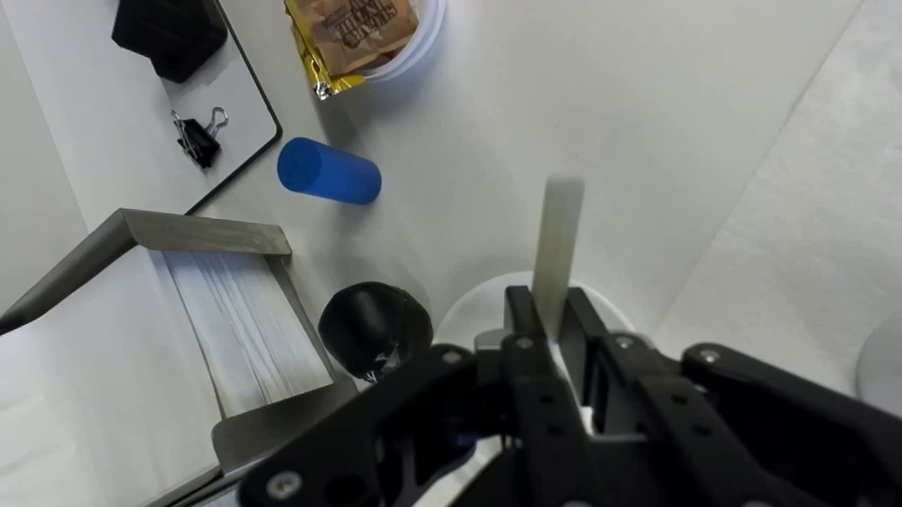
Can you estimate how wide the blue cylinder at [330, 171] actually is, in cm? Around 2.9 cm.
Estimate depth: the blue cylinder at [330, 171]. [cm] Around 28.2 cm.
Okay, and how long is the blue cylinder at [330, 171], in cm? Around 6.6 cm.
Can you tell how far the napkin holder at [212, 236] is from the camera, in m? Around 0.300 m.
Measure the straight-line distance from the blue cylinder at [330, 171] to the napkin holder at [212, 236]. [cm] Around 8.3 cm.
